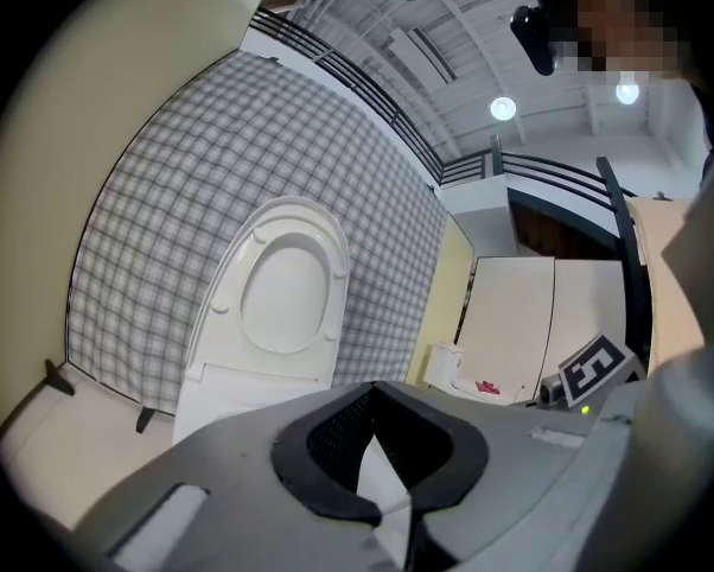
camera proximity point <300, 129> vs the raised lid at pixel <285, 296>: The raised lid at pixel <285, 296>.
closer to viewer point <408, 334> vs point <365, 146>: Point <365, 146>.
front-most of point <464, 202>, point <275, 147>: Point <275, 147>.
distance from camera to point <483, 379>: 1.360 m.
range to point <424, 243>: 1.225 m.
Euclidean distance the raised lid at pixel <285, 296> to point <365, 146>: 0.928 m.
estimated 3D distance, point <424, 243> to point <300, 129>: 1.029 m.
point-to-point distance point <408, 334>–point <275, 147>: 1.306 m.
